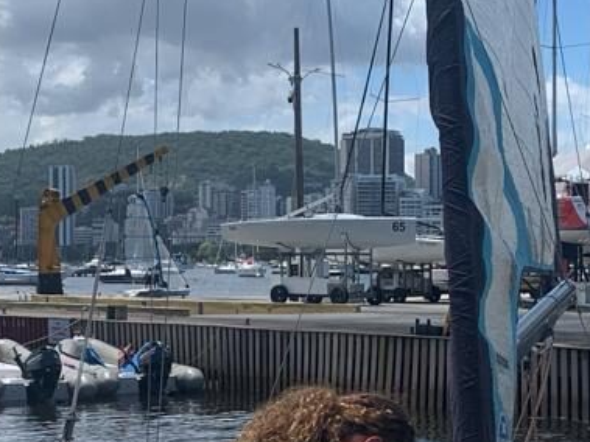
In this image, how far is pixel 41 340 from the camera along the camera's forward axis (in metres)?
32.3

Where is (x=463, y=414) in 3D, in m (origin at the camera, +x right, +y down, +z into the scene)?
(0.47, 0.55, 4.26)

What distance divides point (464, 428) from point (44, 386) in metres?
26.3

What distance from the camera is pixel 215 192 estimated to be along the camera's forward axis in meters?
34.9

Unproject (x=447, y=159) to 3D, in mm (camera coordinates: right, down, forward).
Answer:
(440, -178, 4382)

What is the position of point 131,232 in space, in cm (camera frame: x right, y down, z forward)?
(-92, 7, 890)

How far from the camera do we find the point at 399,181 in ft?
160

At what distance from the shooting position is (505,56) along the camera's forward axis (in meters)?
4.93

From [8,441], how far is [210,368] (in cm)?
884

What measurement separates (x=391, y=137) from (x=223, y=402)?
23.0ft

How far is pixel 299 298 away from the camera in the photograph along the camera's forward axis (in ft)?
153

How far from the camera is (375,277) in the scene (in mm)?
46443

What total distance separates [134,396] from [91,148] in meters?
19.0

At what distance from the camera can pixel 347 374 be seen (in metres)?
29.0

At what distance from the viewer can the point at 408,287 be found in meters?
47.0

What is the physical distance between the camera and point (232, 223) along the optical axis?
148 feet
